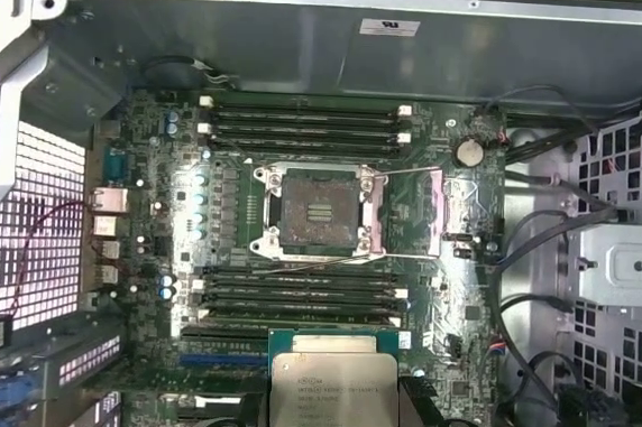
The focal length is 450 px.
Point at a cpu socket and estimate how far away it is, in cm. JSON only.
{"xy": [320, 206], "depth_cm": 34.0}
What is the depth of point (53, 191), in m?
0.26
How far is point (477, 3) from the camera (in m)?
0.20
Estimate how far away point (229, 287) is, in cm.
33.6
